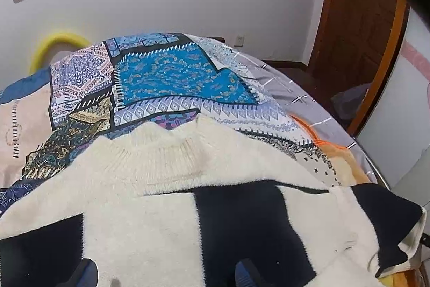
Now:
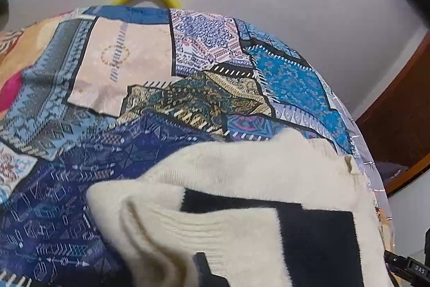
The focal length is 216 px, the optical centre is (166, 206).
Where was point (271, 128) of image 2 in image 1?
hidden
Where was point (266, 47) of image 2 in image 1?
[136, 51]
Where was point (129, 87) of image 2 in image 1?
[27, 156]
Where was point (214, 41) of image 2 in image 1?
[84, 77]
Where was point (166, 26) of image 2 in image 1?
[48, 85]
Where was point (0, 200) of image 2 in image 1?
out of view
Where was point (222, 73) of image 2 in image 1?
[85, 106]
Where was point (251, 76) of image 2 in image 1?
[109, 94]
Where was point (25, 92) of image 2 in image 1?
out of view
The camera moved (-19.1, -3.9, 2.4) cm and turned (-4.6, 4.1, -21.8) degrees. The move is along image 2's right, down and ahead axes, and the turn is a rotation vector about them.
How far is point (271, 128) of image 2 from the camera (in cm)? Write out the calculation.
In image 1: hidden, so can't triangulate
Estimated depth ≈ 23.9 cm
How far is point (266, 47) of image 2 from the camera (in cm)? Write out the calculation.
In image 1: (136, 51)
Lens distortion: too large to triangulate
Estimated depth ≈ 37.8 cm
